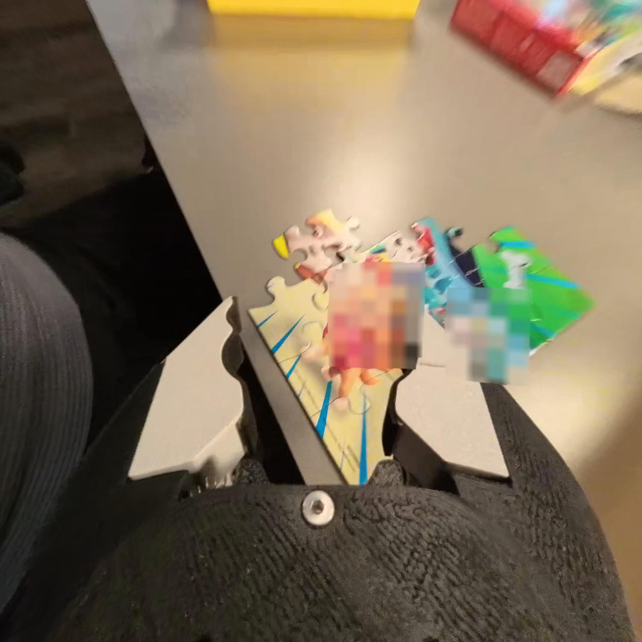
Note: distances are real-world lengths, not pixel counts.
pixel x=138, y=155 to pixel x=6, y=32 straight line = 118.7 centimeters
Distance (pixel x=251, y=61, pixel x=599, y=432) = 46.7 centimeters
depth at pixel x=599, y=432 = 17.6 centimeters
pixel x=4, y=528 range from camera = 15.3 centimeters
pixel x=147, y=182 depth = 32.5 centimeters
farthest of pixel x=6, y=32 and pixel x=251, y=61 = Pixel x=6, y=32
